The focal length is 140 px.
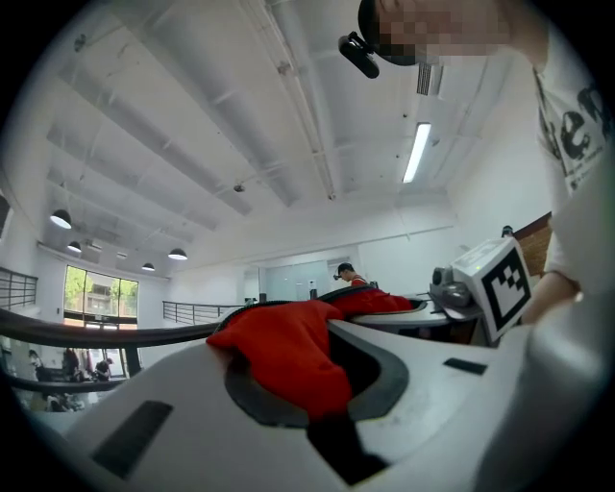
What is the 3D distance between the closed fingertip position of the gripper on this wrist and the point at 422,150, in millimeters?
2676

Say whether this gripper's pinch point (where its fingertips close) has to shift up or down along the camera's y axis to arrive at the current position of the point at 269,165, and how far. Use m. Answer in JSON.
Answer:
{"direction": "up", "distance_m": 1.705}

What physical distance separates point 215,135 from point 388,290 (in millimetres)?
4462

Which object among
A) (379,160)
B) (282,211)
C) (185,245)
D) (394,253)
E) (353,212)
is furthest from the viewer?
(185,245)

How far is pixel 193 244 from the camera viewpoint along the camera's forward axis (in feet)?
15.067

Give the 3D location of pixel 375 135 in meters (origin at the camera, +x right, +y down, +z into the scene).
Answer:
(1.143, -1.924, 2.014)

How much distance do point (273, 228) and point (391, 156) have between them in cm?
326.8

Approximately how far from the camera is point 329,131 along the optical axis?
1893 millimetres

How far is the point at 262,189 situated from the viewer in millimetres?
3382

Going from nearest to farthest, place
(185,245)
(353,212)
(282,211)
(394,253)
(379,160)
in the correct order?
1. (379,160)
2. (394,253)
3. (353,212)
4. (282,211)
5. (185,245)

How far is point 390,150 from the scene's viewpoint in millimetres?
2237

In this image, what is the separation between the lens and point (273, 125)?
1.898m

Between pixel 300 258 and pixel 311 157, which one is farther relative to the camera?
pixel 300 258

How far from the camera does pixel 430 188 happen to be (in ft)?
9.615

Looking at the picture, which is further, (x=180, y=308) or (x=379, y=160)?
(x=180, y=308)

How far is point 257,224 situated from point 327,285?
3215mm

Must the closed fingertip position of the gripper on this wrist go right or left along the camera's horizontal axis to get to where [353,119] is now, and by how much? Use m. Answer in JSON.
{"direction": "right", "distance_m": 0.682}

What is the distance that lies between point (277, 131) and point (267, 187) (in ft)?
4.144

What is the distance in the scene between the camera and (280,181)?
3.127m

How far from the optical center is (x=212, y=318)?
3993 millimetres

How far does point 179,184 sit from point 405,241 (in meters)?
5.458

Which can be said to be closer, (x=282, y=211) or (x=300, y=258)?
(x=282, y=211)

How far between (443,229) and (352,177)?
98.17 inches

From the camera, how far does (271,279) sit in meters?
5.721

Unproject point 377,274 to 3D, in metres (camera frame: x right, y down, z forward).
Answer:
(1.467, 0.621, 2.924)

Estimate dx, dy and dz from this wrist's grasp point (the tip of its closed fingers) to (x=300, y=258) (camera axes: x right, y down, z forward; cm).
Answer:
(-32.3, 38.2, 494.9)

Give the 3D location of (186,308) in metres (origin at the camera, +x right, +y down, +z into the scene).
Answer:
(-4.615, 2.393, 4.230)
